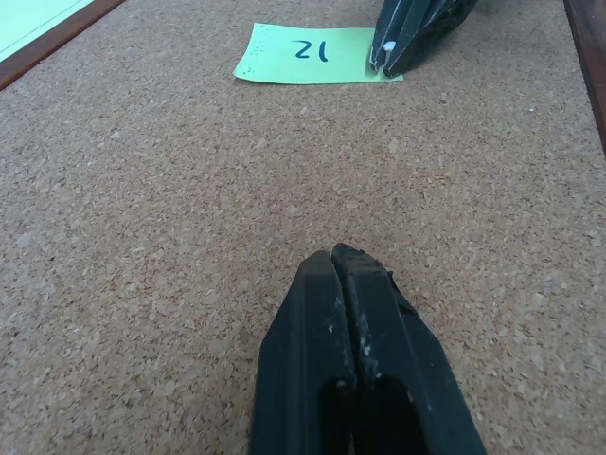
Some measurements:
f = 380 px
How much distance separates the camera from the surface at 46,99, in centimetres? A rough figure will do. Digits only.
17
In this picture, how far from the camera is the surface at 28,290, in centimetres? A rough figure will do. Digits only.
10
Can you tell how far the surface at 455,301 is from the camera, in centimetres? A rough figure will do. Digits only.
9
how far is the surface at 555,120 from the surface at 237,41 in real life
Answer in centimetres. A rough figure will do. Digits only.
15
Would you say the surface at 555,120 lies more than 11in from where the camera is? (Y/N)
N
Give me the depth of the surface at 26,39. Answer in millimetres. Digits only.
222
